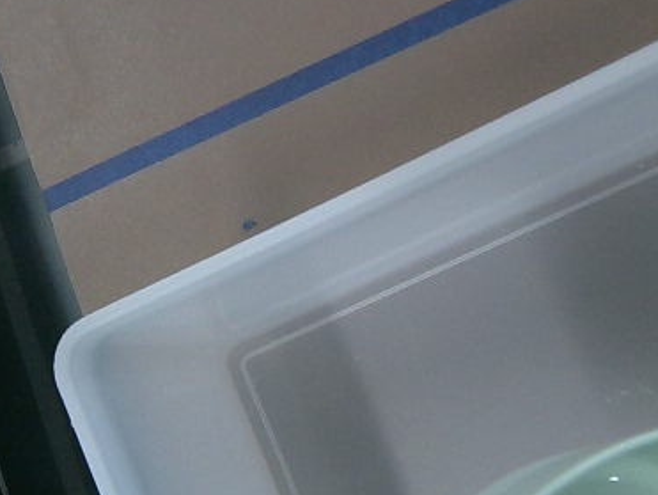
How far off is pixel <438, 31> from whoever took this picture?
Around 307 millimeters
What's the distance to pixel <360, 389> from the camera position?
Around 299 millimeters
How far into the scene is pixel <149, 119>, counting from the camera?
Around 329 millimeters
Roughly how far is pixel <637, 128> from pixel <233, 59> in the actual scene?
Around 152 millimeters
